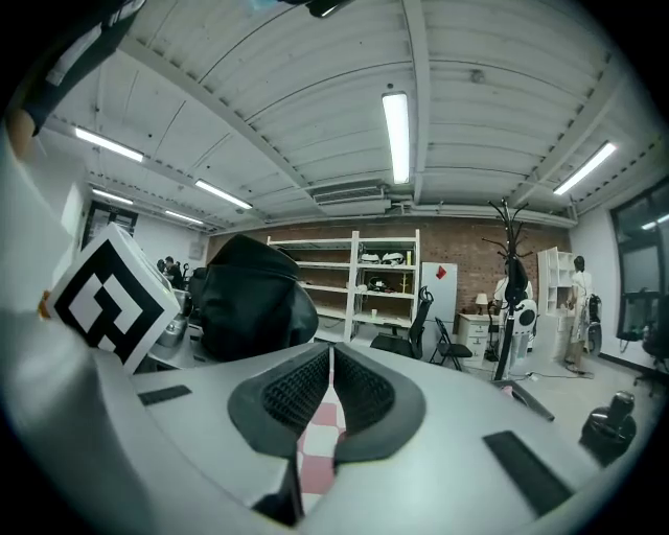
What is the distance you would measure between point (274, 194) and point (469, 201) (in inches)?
156.15

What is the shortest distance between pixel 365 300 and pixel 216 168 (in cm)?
375.7

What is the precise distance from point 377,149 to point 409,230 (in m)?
1.65

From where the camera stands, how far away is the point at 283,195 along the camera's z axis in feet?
10.50

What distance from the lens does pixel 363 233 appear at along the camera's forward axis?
10.581 ft

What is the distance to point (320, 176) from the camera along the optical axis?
2521 mm

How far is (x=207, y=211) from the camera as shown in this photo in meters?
4.08

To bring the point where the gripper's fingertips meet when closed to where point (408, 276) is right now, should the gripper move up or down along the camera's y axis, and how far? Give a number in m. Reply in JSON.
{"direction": "down", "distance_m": 0.135}

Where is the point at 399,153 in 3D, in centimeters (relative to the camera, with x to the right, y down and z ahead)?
(70.7, -120.3, 139.5)

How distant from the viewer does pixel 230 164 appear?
84.88 inches

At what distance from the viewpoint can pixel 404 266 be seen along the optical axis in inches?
88.72

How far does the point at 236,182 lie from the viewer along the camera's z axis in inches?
106.56

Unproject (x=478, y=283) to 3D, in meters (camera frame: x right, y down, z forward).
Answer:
(2.635, 0.322, 2.266)

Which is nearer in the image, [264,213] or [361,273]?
[361,273]

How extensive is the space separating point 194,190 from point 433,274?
4.98m

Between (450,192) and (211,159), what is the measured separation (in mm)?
4231

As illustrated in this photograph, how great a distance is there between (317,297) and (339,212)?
188.9 cm

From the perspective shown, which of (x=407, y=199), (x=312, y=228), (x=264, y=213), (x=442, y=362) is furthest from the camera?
(x=264, y=213)

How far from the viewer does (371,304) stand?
2.94 meters

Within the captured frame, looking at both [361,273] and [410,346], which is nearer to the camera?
[410,346]

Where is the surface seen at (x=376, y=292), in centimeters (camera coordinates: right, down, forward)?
(67.2, 40.3, 237.1)

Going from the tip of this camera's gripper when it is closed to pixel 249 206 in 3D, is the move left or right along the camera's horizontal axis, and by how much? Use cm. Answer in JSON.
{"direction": "left", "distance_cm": 176.4}

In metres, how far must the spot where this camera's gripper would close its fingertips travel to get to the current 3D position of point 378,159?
2.53

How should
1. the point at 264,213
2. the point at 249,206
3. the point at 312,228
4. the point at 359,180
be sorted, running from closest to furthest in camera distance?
the point at 359,180
the point at 249,206
the point at 312,228
the point at 264,213

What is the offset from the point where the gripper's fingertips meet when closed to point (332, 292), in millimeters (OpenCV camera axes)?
(-2, 498, 3188)

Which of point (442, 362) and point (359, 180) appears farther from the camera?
point (359, 180)

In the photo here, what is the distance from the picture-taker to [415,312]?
6.863ft
